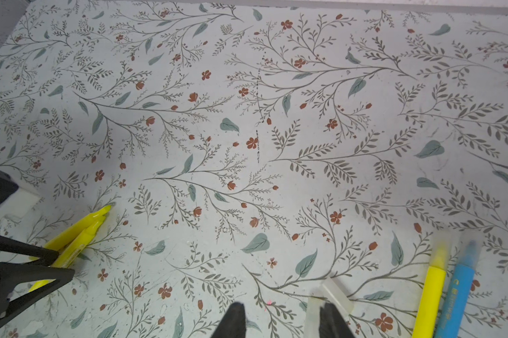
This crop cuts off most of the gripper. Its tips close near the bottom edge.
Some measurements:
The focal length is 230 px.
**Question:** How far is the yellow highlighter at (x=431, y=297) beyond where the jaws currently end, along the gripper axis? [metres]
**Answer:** 0.089 m

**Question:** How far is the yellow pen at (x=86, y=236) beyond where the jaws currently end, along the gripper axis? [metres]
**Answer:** 0.181 m

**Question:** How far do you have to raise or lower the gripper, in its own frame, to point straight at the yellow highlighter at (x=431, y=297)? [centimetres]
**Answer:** 9.6 cm down

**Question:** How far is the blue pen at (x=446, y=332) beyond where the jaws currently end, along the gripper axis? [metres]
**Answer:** 0.070 m

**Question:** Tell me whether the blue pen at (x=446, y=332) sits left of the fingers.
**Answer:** no

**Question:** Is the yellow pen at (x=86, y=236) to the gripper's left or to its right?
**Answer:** left

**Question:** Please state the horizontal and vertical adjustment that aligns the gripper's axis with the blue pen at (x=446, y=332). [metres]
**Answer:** 0.149 m right, then 0.116 m down

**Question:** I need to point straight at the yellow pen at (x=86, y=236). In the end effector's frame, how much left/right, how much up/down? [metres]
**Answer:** 0.264 m left, then 0.103 m down

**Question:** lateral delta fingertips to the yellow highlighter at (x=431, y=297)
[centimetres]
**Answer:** 14.1 cm right

